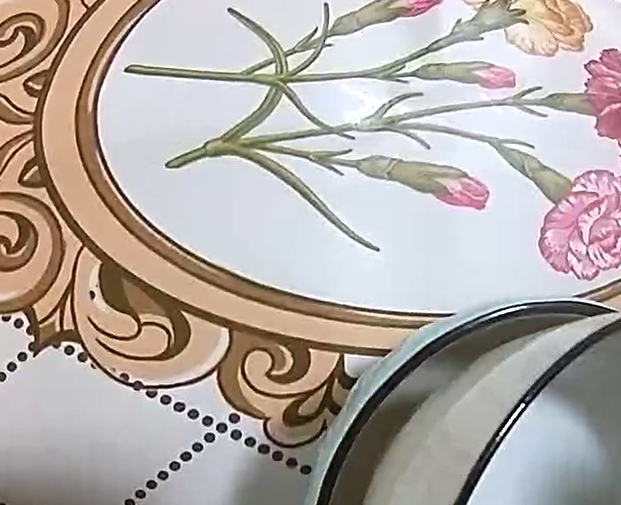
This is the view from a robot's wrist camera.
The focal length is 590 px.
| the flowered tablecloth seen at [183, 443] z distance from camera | 16.8 cm |
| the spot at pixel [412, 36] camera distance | 18.5 cm |
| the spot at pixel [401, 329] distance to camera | 17.7 cm |
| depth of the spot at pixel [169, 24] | 17.8 cm |
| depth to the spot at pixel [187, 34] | 17.8 cm |
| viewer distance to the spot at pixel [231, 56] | 17.9 cm |
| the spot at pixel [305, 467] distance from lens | 17.1 cm |
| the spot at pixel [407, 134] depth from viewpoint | 18.2 cm |
